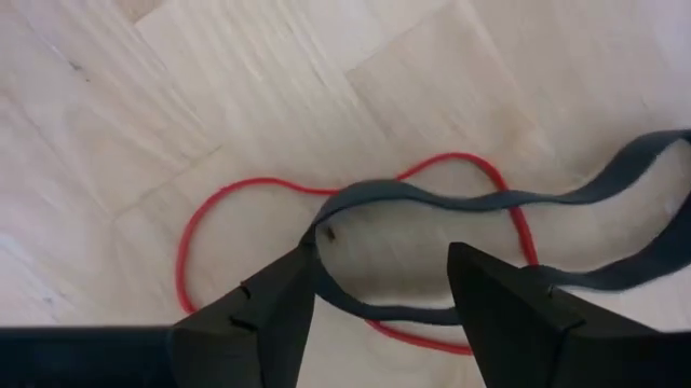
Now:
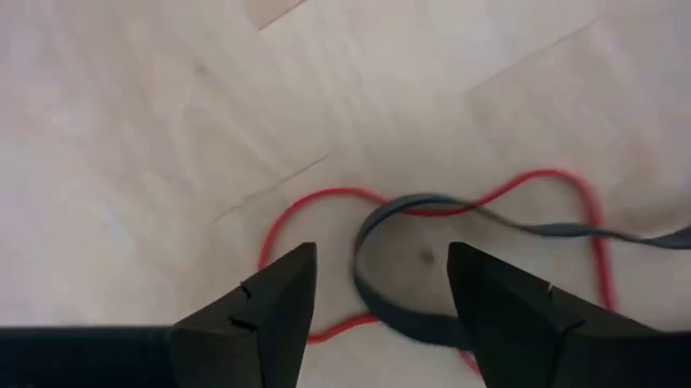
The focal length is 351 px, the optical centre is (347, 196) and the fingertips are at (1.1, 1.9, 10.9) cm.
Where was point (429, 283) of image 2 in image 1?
[336, 257]
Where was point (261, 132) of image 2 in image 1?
[150, 128]
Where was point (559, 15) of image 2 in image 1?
out of view
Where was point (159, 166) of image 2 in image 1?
[44, 170]
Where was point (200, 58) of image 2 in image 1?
[73, 55]
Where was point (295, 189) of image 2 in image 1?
[193, 182]
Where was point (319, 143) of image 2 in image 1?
[211, 136]
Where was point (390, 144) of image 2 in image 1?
[283, 132]
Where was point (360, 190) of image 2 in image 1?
[274, 179]
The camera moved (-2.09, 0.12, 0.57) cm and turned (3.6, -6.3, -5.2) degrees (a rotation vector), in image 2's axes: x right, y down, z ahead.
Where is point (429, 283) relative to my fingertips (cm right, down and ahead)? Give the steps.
In image 1: (336, 257)
Lens distortion: small
With the camera's turn undone = (336, 257) rotated by (-3.6, 6.3, 5.2) degrees = (368, 281)
Parallax in x = 368 - 429 = -61 px
Pixels from centre = 368 - 347 = 21 px
Depth = (focal length · move right - pixels from centre · move ahead) / parallax = (351 · (-2.09) - 21 · 0.57) / (-61) = (-733.59 - 11.97) / (-61) = -745.56 / (-61) = 12.2 cm
Right of the camera = (x - centre x) · depth / focal length = (429 - 347) · 12.2 / 351 = 2.9 cm
Down from the camera = (y - centre y) · depth / focal length = (283 - 196) · 12.2 / 351 = 3.0 cm
Offset = (right, down, depth) - fingertips = (2.9, 3.0, 12.2) - (1.1, 1.9, 10.9) = (1.8, 1.1, 1.3) cm
If I closed now, would that point be between the fingertips? maybe
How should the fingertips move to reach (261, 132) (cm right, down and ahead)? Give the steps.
In image 1: (150, 128)
Lens distortion: small
With the camera's turn undone = (150, 128) rotated by (-3.6, 6.3, 5.2) degrees = (205, 139)
Parallax in x = 205 - 261 = -56 px
Pixels from centre = 205 - 347 = -142 px
Depth = (focal length · move right - pixels from centre · move ahead) / parallax = (351 · (-2.09) - (-142) · 0.57) / (-56) = (-733.59 - (-80.94)) / (-56) = -652.65 / (-56) = 11.7 cm
Right of the camera = (x - centre x) · depth / focal length = (261 - 347) · 11.7 / 351 = -2.9 cm
Down from the camera = (y - centre y) · depth / focal length = (132 - 196) · 11.7 / 351 = -2.1 cm
Offset = (right, down, depth) - fingertips = (-2.9, -2.1, 11.7) - (1.1, 1.9, 10.9) = (-4.0, -4.0, 0.8) cm
If I closed now, would that point be between the fingertips? no
